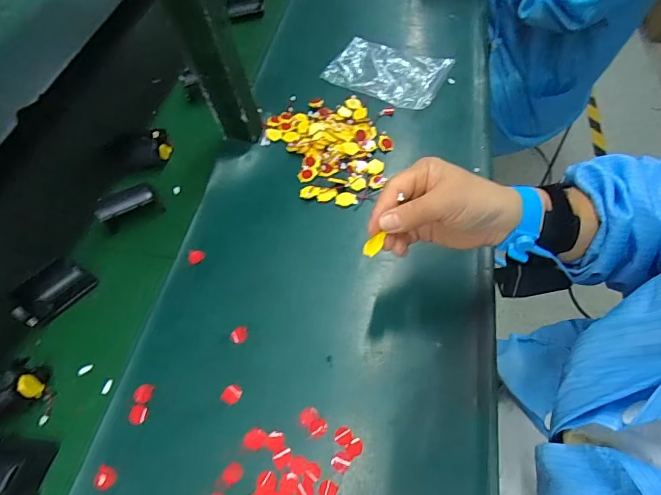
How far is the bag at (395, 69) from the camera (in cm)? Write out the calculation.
Endpoints: (330, 62), (440, 87)
Real span: about 17.3 cm
Span in pixels = sqrt((440 - 330)^2 + (87 - 62)^2) = 113 px
Focal length: about 400 px
Depth = focal length * real span / span in pixels = 400 * 17.3 / 113 = 61.2 cm
